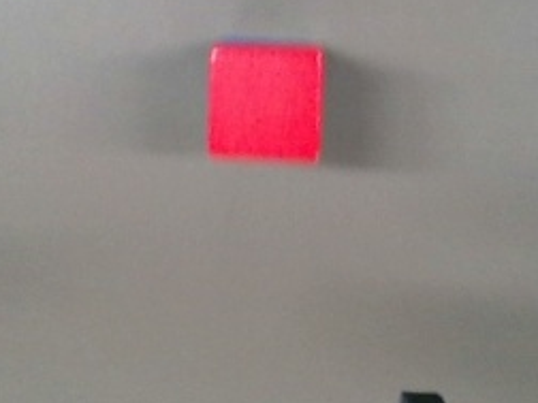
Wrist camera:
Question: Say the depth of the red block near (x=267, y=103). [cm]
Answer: 38.4 centimetres, roughly.

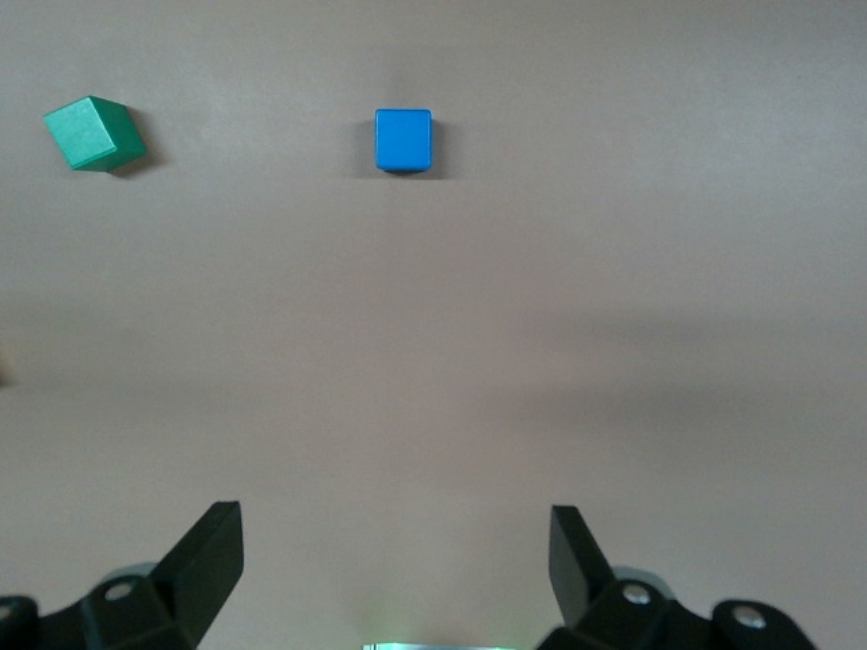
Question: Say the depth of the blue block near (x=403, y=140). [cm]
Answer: 45.6 centimetres, roughly.

